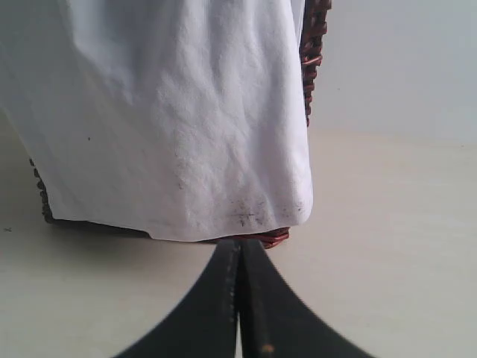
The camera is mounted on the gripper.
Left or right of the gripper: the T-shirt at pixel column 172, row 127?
Left.
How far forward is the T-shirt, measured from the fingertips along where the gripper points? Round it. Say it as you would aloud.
Six inches.
